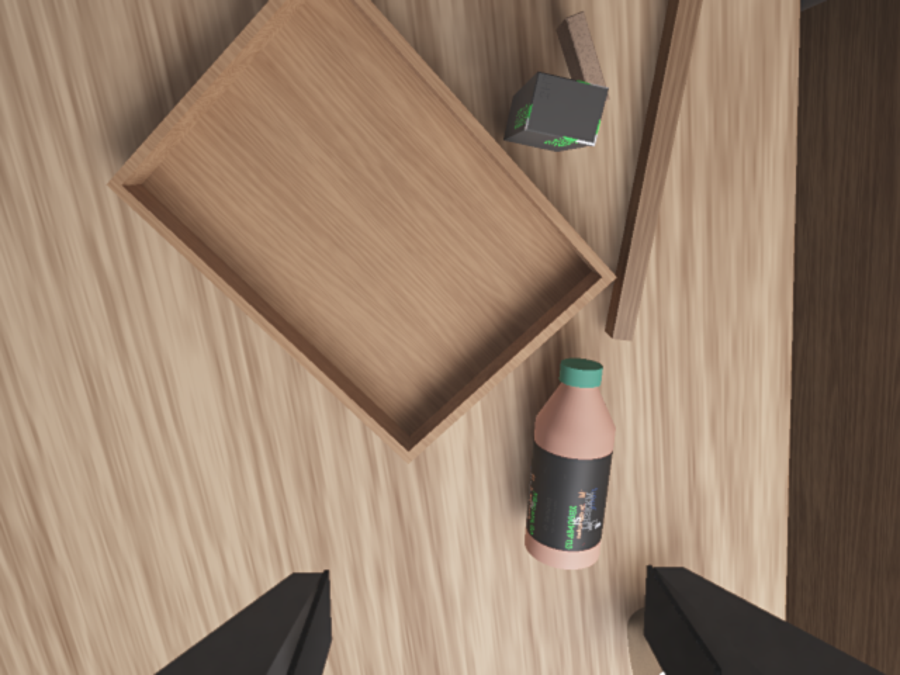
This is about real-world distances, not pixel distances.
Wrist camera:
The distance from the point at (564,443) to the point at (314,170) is 25.7 cm.
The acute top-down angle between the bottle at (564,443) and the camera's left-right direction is 87 deg.
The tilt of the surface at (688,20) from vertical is 90 deg.
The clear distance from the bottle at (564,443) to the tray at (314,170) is 2.2 cm.
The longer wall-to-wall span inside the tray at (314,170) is 26.3 cm.
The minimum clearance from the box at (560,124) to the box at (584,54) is 0.8 cm.
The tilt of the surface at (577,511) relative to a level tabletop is 2 deg.
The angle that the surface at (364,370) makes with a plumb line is 90 deg.
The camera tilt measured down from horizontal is 75 deg.
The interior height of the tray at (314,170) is 2.8 cm.
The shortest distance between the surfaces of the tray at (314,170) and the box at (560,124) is 0.8 cm.
